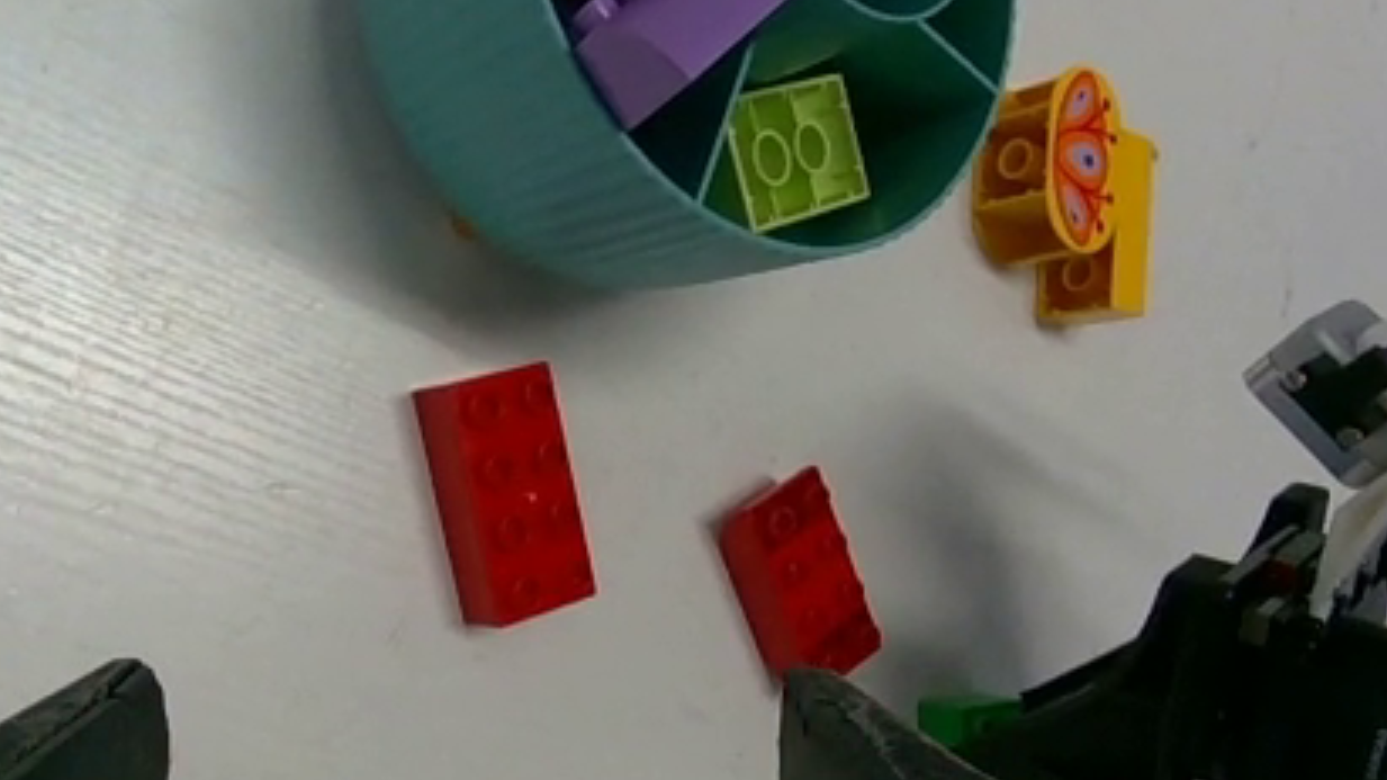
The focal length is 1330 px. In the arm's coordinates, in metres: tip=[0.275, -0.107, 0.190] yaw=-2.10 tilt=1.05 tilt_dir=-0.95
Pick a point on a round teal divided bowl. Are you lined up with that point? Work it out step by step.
Round teal divided bowl: at (491, 102)
Spot straight below the gripper: (38, 640)
Gap right in the picture ≈ 0.074 m
Gap up in the picture ≈ 0.115 m
Picture right, in the arm's axes = (cos(yaw), sin(yaw)) = (cos(-2.10), sin(-2.10)) = (-0.505, -0.863)
Picture up, in the arm's axes = (-sin(yaw), cos(yaw)) = (0.863, -0.505)
Move = gap right × picture right + gap up × picture up = 0.074 × (-0.505, -0.863) + 0.115 × (0.863, -0.505) = (0.062, -0.122) m
New position = tip + move = (0.275, -0.107) + (0.062, -0.122) = (0.337, -0.229) m
Length of the move = √(0.062² + (-0.122)²) = 0.137 m
Lined up (within 0.02 m)? 0.137 ≥ 0.02, so no
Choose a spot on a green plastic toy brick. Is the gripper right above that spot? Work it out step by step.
Green plastic toy brick: at (791, 136)
Spot straight below the gripper: (38, 640)
Gap right in the picture ≈ 0.155 m
Gap up in the picture ≈ 0.121 m
Picture right, in the arm's axes = (cos(yaw), sin(yaw)) = (cos(-2.10), sin(-2.10)) = (-0.505, -0.863)
Picture up, in the arm's axes = (-sin(yaw), cos(yaw)) = (0.863, -0.505)
Move = gap right × picture right + gap up × picture up = 0.155 × (-0.505, -0.863) + 0.121 × (0.863, -0.505) = (0.026, -0.195) m
New position = tip + move = (0.275, -0.107) + (0.026, -0.195) = (0.301, -0.302) m
Length of the move = √(0.026² + (-0.195)²) = 0.197 m
Lined up (within 0.02 m)? 0.197 ≥ 0.02, so no
